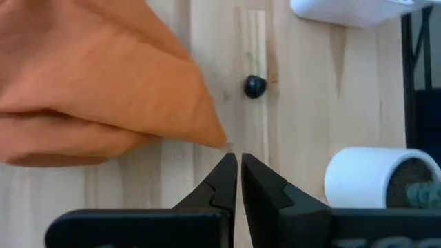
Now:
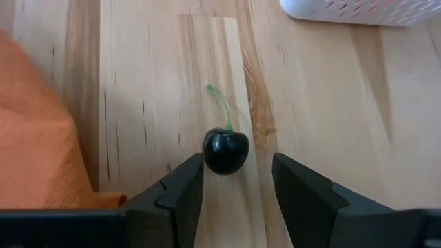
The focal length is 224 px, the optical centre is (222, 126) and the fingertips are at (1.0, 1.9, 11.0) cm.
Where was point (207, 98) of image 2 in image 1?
[245, 58]
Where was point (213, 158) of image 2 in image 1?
[249, 88]
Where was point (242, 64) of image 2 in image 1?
[265, 40]
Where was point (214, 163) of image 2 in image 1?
[248, 92]
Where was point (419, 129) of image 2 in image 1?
[357, 93]
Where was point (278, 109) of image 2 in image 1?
[281, 70]
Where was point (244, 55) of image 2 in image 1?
[267, 35]
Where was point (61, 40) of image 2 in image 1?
[171, 11]
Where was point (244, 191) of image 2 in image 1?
[260, 108]
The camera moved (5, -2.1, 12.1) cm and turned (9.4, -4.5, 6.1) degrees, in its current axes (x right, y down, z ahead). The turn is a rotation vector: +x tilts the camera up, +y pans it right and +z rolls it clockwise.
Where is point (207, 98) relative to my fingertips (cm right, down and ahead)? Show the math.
Same point in image 1: (245, 58)
Lens distortion: small
Corrected for the turn = (245, 58) rotated by (-9.4, 4.5, -6.1) degrees = (257, 93)
Parallax in x = 257 − 207 = 50 px
Pixels from centre = 257 − 222 = 35 px
Depth = (focal length × move right − pixels from centre × move ahead) ÷ parallax = (224 × 5 − 35 × 12.1) ÷ 50 = (1120 − 423.5) ÷ 50 = 696.5 ÷ 50 = 13.9 cm
Right of the camera = (x − centre x) × depth ÷ focal length = (207 − 222) × 13.9 ÷ 224 = -0.9 cm
Down from the camera = (y − centre y) × depth ÷ focal length = (98 − 126) × 13.9 ÷ 224 = -1.7 cm
From the fingertips = (right, down, depth) − fingertips = (-0.9, -1.7, 13.9) − (1.0, 1.9, 11.0) = (-1.9, -3.6, 2.9) cm
Is that point where the fingertips would close? no
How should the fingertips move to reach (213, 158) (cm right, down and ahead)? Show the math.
Same point in image 1: (249, 88)
Lens distortion: small
Corrected for the turn = (249, 88) rotated by (-9.4, 4.5, -6.1) degrees = (264, 121)
Parallax in x = 264 − 213 = 51 px
Pixels from centre = 264 − 222 = 42 px
Depth = (focal length × move right − pixels from centre × move ahead) ÷ parallax = (224 × 5 − 42 × 12.1) ÷ 51 = (1120 − 508.2) ÷ 51 = 611.8 ÷ 51 = 12.0 cm
Right of the camera = (x − centre x) × depth ÷ focal length = (213 − 222) × 12.0 ÷ 224 = -0.5 cm
Down from the camera = (y − centre y) × depth ÷ focal length = (158 − 126) × 12.0 ÷ 224 = 1.7 cm
From the fingertips = (right, down, depth) − fingertips = (-0.5, 1.7, 12.0) − (1.0, 1.9, 11.0) = (-1.5, -0.2, 1.0) cm
Is that point where the fingertips would close? maybe
